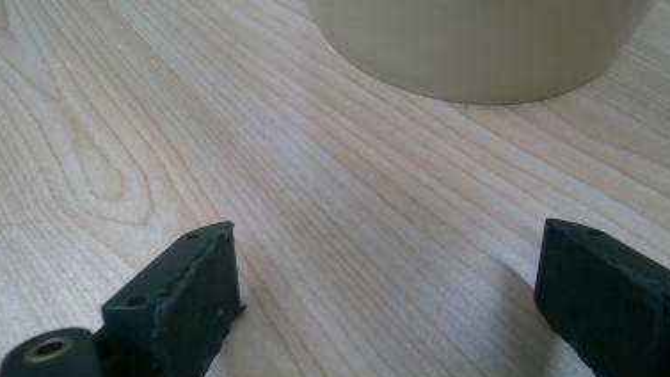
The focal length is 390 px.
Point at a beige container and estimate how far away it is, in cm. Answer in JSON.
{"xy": [477, 45], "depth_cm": 11.4}
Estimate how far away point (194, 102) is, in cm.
13.5
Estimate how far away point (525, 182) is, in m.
0.119
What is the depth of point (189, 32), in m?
0.153
